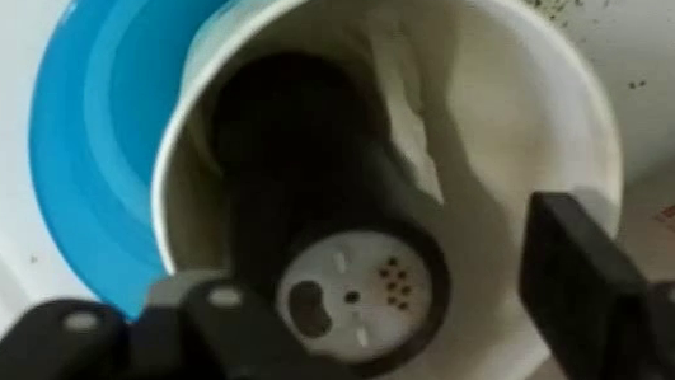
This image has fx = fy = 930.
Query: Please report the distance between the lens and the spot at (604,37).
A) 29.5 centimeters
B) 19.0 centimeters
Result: A
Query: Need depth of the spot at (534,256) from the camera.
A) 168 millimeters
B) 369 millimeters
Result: A
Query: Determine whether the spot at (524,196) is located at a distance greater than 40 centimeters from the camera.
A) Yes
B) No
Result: B
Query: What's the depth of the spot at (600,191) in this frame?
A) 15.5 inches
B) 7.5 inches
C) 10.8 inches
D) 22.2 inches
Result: B
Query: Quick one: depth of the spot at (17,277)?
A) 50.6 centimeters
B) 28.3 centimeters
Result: B
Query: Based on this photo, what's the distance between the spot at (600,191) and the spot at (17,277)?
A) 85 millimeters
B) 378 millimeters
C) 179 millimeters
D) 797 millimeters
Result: C
